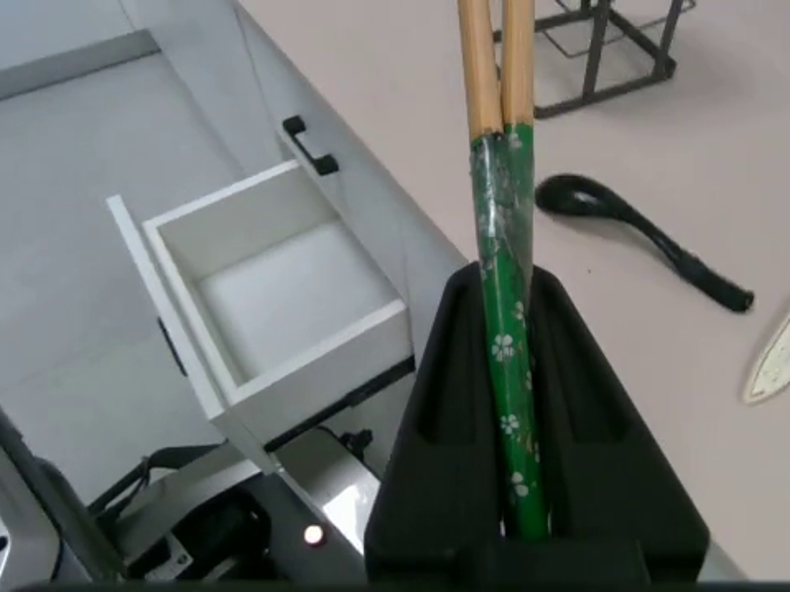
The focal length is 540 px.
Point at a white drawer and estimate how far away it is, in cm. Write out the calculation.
Location: (280, 306)
Edge pixels: (195, 201), (335, 402)
Span in the image = sqrt((335 - 195)^2 + (402 - 201)^2) = 245 px
Real span ≈ 35.0 cm
Depth = focal length * real span / span in the image = 540 * 35.0 / 245 = 77.1 cm
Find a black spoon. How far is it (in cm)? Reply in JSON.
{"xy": [570, 194], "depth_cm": 37.9}
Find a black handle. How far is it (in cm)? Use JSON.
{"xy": [325, 165], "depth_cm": 59.7}
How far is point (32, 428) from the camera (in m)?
1.135
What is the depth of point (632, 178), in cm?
41.8
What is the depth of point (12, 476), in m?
0.316
